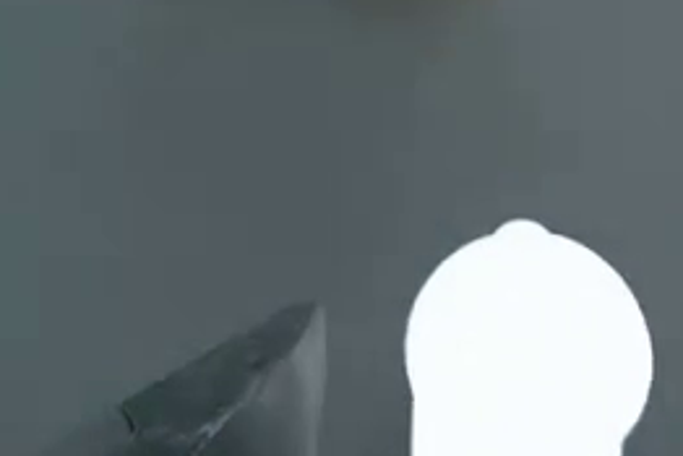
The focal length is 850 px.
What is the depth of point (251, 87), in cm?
25.9
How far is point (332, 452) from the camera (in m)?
0.21
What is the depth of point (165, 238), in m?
0.24
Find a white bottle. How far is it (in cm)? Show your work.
Location: (527, 347)
Edges: (410, 383), (650, 383)
Apparent size = 650 - 410 = 240 px
Physical size: about 4.0 cm
Distance from the camera = focal length * physical size / apparent size = 850 * 4.0 / 240 = 14.2 cm
